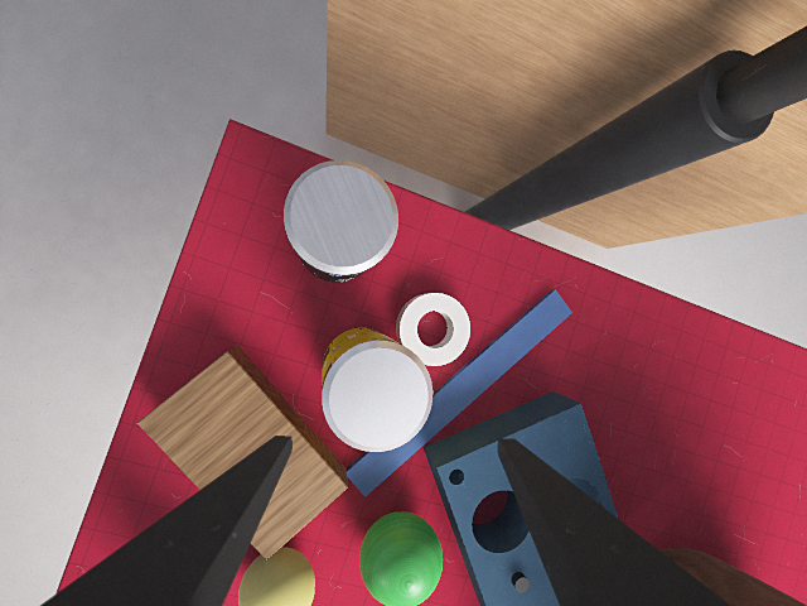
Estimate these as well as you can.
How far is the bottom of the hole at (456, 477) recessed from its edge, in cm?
about 1cm
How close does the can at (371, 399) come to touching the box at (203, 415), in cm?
about 3cm
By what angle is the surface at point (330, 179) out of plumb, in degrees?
about 90°
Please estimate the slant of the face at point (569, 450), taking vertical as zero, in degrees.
about 90°
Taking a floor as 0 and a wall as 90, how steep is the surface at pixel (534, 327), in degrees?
about 0°
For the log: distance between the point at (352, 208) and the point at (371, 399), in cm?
about 11cm
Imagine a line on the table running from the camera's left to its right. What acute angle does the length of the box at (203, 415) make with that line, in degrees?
about 51°
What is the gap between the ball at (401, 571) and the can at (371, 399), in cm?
about 9cm
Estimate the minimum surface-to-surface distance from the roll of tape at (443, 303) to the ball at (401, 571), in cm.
about 12cm
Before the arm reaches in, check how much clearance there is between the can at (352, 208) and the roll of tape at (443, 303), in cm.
about 5cm
